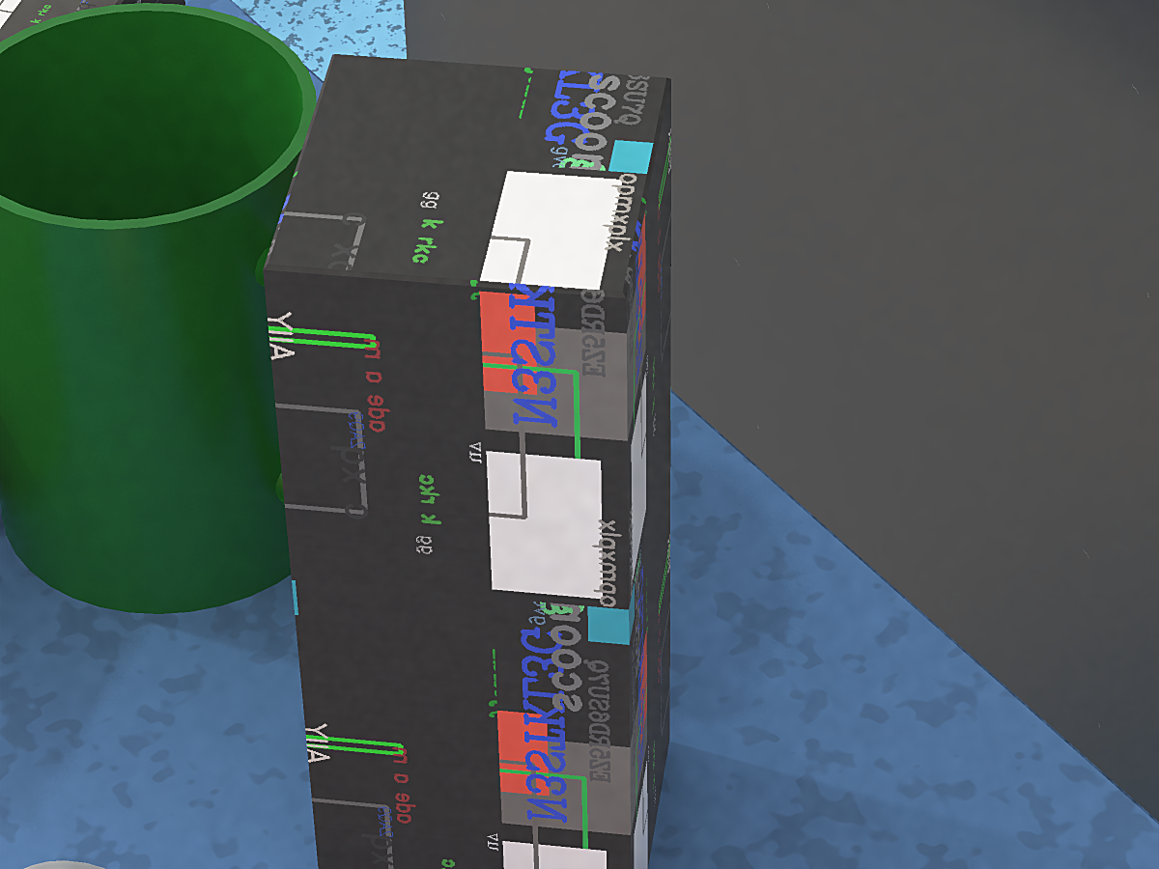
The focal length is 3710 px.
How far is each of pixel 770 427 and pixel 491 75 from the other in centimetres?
42.0

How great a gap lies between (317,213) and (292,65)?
15.9cm

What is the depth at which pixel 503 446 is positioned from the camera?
0.690m

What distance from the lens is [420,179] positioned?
2.254 ft

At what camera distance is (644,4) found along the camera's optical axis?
3.536ft

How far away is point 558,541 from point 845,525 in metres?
0.409

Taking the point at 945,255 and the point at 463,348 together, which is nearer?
the point at 463,348

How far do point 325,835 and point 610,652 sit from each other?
8.6 centimetres

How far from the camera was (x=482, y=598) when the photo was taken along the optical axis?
0.717 metres

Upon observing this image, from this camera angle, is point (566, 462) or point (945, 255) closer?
point (566, 462)

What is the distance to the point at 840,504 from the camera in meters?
1.101

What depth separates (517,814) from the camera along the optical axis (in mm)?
757

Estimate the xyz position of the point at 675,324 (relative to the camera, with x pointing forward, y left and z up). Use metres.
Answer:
(1.142, -0.030, 0.034)

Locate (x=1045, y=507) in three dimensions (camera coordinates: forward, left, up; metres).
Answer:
(1.007, -0.126, -0.020)

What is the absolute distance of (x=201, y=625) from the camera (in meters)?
0.863

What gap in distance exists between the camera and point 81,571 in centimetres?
86.2

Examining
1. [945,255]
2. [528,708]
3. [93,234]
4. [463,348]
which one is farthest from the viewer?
[945,255]
